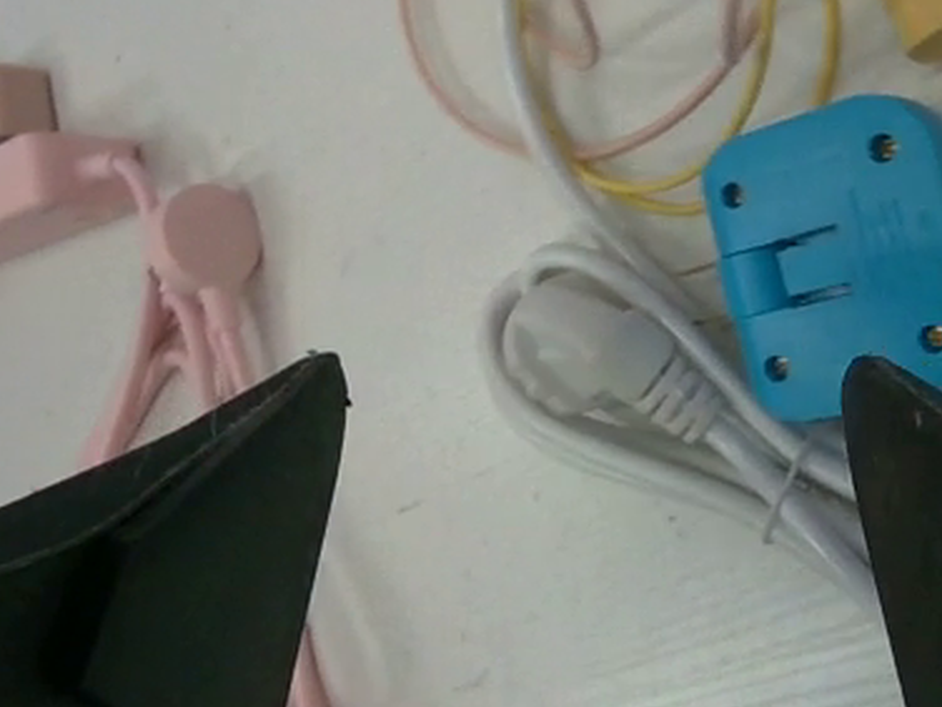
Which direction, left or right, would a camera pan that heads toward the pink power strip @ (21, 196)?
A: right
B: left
B
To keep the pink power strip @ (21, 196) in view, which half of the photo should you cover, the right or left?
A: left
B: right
B
